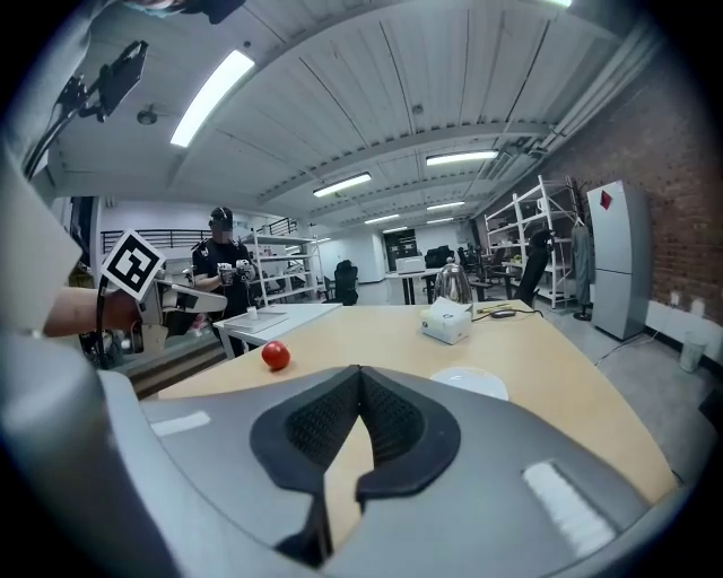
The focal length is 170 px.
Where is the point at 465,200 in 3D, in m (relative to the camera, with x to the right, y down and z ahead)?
(3.249, -2.607, 4.582)

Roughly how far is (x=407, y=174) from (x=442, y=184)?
3.276 ft

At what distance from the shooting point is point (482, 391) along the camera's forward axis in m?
0.239

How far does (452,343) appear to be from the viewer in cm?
43.4

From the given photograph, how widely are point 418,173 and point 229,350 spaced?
439.0 cm

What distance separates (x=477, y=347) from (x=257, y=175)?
368.1cm

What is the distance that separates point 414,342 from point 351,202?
4.761 m

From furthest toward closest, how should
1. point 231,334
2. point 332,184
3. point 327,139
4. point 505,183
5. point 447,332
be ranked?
point 505,183 → point 332,184 → point 327,139 → point 231,334 → point 447,332

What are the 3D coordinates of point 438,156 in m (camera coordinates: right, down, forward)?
(1.194, -1.987, 2.179)

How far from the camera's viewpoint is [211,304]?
208mm

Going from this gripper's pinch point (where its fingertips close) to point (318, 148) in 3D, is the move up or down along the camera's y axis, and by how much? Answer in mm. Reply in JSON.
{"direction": "up", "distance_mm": 2116}

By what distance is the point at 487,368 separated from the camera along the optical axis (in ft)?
0.989

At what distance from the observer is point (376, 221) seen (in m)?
5.374

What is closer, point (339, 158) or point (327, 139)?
point (327, 139)

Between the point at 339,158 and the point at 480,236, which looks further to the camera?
the point at 480,236

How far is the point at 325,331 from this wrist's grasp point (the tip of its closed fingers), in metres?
0.634

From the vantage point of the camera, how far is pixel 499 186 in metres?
3.684

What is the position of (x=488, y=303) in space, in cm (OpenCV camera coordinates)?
(58.8, 9.2, 69.0)

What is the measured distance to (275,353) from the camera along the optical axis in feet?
1.340

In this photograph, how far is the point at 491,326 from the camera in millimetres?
476

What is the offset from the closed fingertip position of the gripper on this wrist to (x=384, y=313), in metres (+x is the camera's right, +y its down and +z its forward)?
(0.118, 0.096, 0.732)

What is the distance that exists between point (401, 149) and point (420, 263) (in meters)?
1.808

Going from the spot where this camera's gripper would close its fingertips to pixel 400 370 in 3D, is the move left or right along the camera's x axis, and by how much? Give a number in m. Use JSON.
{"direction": "right", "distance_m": 0.097}

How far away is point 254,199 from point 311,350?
4083 mm

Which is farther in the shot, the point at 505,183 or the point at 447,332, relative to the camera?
the point at 505,183

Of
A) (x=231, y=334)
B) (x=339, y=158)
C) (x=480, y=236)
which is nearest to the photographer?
(x=231, y=334)

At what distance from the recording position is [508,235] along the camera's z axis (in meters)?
3.496
